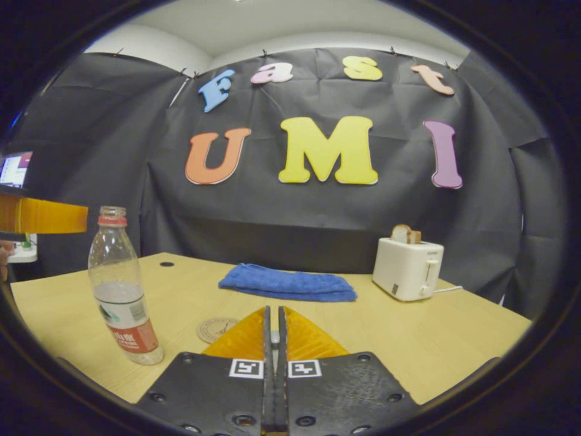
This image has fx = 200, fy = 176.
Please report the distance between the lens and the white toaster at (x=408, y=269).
39.0 centimetres
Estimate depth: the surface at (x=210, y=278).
53.2 centimetres
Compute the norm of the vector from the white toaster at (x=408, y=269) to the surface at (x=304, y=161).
53.7 centimetres
